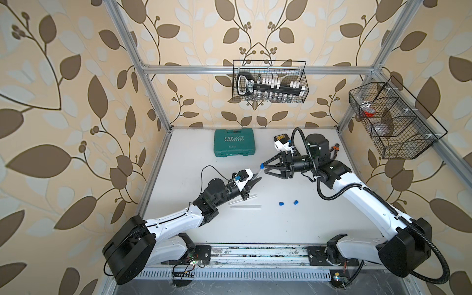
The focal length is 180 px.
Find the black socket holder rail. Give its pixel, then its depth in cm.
(246, 85), 86.3 cm
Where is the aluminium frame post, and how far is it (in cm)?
(152, 86), 102.0 cm
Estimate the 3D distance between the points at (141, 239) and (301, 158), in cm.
52.8
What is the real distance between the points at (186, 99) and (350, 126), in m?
1.052
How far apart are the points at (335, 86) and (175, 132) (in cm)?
103.4
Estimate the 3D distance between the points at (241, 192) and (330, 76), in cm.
79.2
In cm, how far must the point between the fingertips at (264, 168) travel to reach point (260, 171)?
1.8
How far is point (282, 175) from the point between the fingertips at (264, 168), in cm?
7.2
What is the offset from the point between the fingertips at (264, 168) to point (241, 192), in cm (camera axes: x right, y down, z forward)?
-8.5, 9.3, 1.7
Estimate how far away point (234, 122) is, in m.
1.229
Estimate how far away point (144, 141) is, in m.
0.999
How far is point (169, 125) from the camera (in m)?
1.249
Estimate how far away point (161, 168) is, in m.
1.049
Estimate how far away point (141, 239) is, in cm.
47.0
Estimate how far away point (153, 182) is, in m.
0.990
